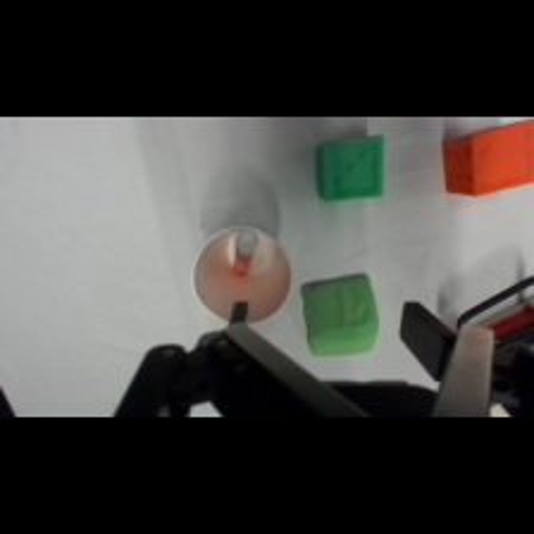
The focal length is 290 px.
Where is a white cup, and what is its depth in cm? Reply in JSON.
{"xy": [265, 287], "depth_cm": 30.7}
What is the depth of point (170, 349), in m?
0.103
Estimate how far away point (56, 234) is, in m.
0.357
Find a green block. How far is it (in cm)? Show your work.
Position in the image: (346, 170)
Edge pixels: (318, 168), (382, 168)
Size in pixels = 382 − 318 = 64 px
True size ≈ 5.9 cm
Distance = focal length × true size ÷ size in pixels = 290 × 5.9 ÷ 64 = 26.7 cm
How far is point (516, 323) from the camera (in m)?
0.333
